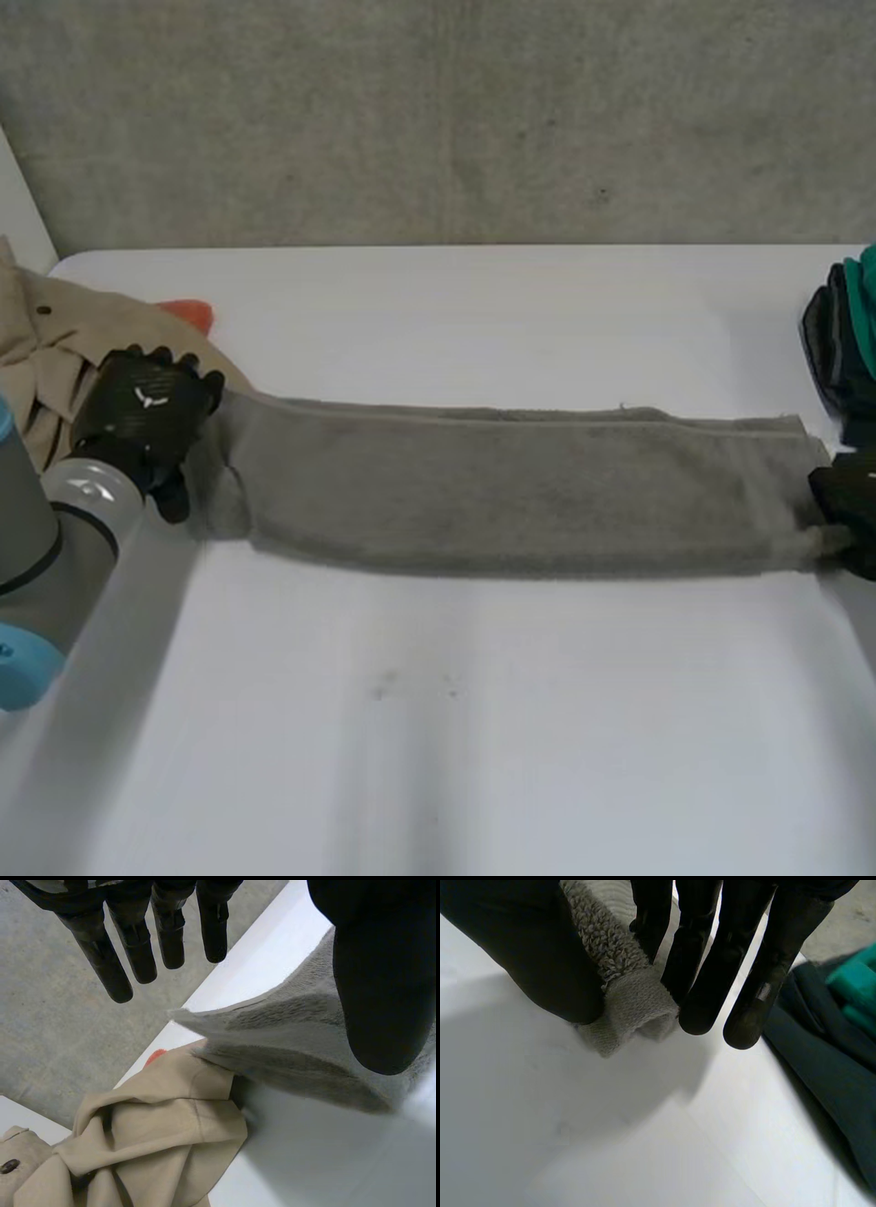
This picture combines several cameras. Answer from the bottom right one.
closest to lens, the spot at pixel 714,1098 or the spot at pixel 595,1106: the spot at pixel 595,1106
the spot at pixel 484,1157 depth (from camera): 3.1 in
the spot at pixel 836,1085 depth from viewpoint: 7.5 in
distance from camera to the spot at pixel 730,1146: 5.6 in
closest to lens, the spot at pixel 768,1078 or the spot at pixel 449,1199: the spot at pixel 449,1199
